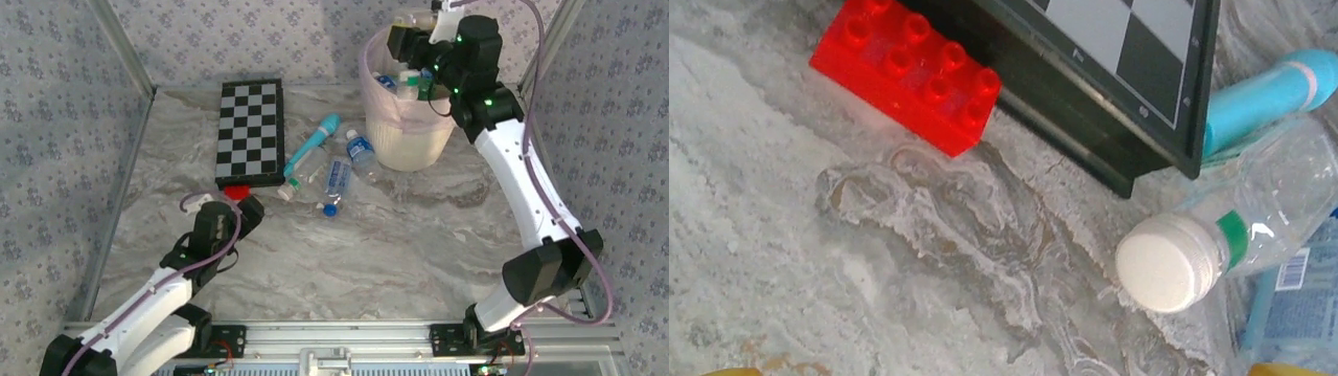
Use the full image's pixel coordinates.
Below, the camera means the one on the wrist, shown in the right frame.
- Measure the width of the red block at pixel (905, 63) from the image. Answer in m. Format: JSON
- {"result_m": 0.036}
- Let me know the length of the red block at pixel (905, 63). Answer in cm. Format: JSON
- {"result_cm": 6.1}
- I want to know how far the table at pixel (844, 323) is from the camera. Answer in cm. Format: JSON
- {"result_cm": 15.4}
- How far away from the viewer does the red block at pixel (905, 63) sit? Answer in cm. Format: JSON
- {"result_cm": 16.2}
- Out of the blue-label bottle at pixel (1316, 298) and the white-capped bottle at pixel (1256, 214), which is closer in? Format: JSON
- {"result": "white-capped bottle"}
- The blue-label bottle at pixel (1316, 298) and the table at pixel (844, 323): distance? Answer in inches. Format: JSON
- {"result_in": 9.8}
